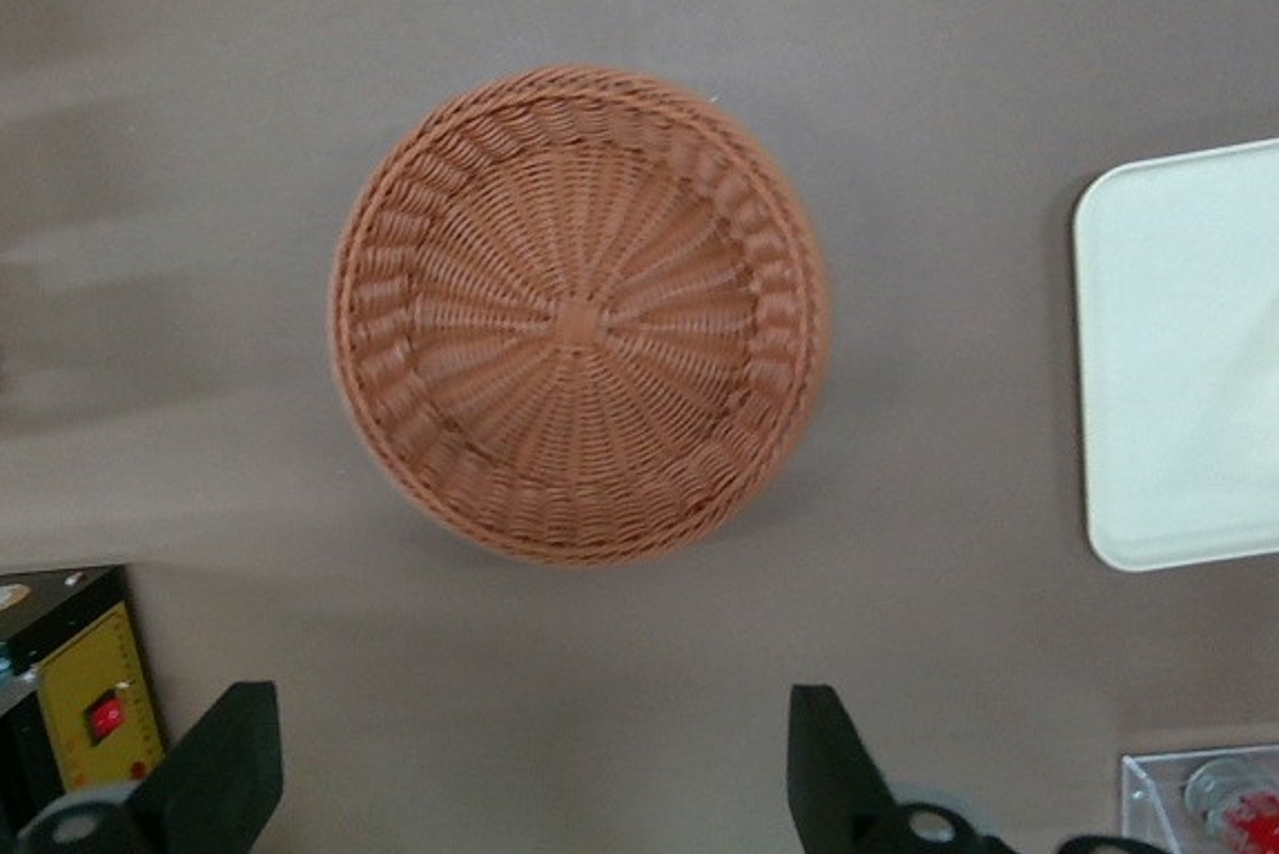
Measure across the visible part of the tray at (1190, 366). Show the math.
Real size ≈ 26.7 cm
Edges: (1192, 154), (1192, 563)
Size in pixels = 563 - 154 = 409 px
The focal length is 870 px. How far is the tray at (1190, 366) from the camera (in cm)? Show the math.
Distance from the camera = focal length · real size / size in pixels = 870 · 26.7 / 409 = 56.8 cm
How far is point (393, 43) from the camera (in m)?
0.529
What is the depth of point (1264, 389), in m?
0.553
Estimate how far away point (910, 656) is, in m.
0.607
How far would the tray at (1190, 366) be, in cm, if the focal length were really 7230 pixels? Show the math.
Distance from the camera = focal length · real size / size in pixels = 7230 · 26.7 / 409 = 472.0 cm
